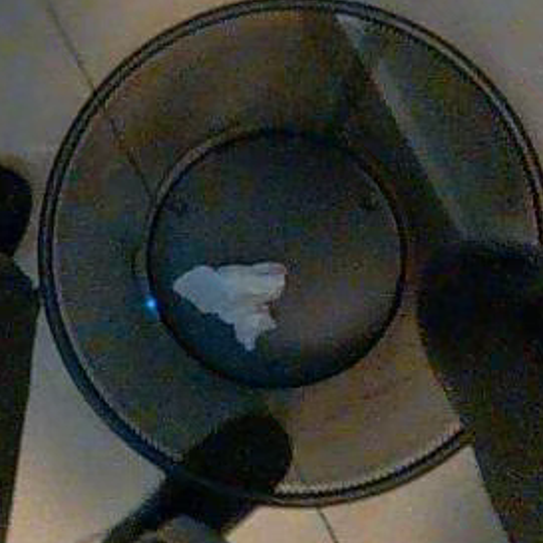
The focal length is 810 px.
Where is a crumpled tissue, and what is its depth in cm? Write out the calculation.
Location: (229, 291)
Endpoints: (214, 317), (258, 263)
Apparent size = sqrt((258 - 214)^2 + (317 - 263)^2) = 70 px
Actual size ≈ 5.4 cm
Distance from the camera = focal length * actual size / apparent size = 810 * 5.4 / 70 = 62.5 cm
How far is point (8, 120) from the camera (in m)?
0.65
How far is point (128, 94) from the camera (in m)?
0.42
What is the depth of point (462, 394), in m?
0.10
